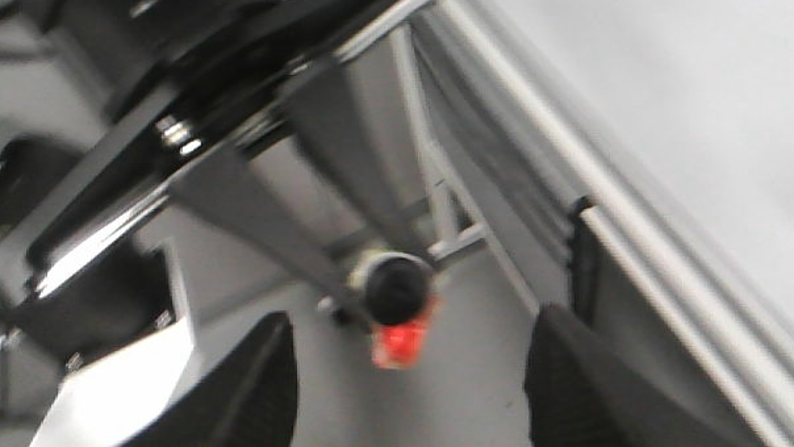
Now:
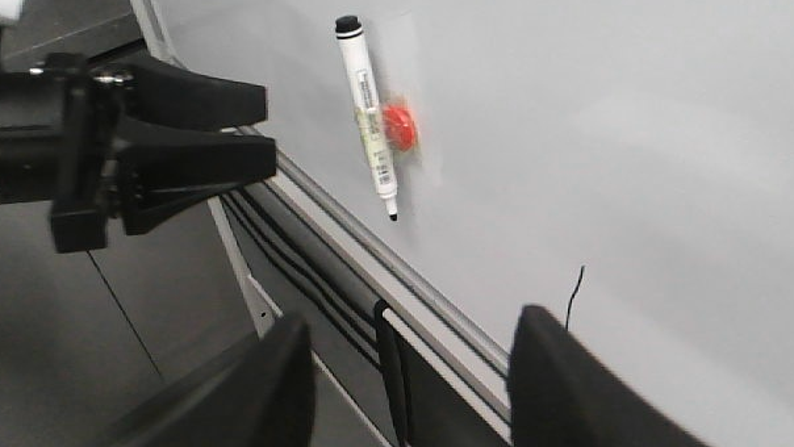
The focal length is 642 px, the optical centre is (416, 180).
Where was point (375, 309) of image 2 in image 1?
[576, 204]
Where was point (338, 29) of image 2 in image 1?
out of view
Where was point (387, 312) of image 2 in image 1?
[591, 210]
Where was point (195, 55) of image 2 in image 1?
out of view
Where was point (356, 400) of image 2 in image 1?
[530, 288]
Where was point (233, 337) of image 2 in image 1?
[404, 199]
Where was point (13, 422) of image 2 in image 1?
[209, 247]
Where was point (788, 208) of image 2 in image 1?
out of view
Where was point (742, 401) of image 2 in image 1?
out of view
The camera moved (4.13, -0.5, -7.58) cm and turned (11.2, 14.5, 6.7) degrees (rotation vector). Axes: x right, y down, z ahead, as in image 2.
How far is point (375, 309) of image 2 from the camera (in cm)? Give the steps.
Match in image 1: (576, 204)
Lens distortion: small
With the camera's turn undone = (576, 204) rotated by (-11.2, -14.5, -6.7) degrees = (421, 320)
Shift in x = 421 - 375 = 46 px
Pixels from centre = 421 - 416 = 5 px
Depth = (focal length * move right - pixels from centre * move ahead) / shift = (642 * 4.13 - 5 * (-7.58)) / 46 = (2651.46 - (-37.9)) / 46 = 2689.36 / 46 = 58.5 cm
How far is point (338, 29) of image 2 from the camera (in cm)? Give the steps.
Match in image 1: out of view, so can't triangulate
Depth ~ 34.5 cm
